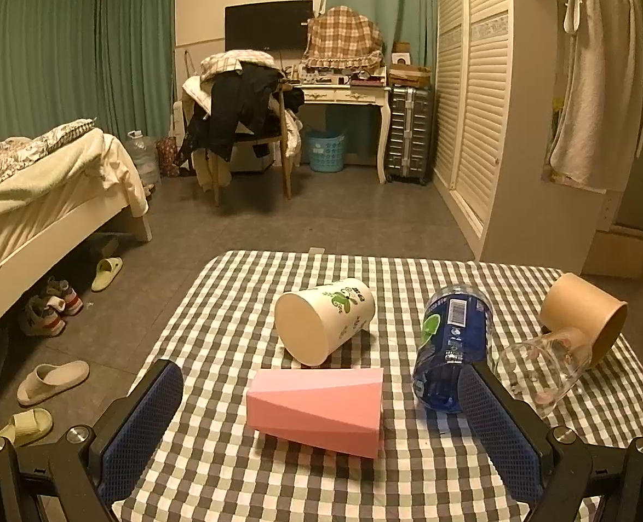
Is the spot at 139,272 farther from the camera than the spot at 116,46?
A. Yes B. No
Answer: B. No
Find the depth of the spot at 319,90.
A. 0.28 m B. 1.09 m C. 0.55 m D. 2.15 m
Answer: D. 2.15 m
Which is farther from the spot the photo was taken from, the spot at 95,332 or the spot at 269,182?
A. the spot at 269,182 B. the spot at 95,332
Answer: A. the spot at 269,182
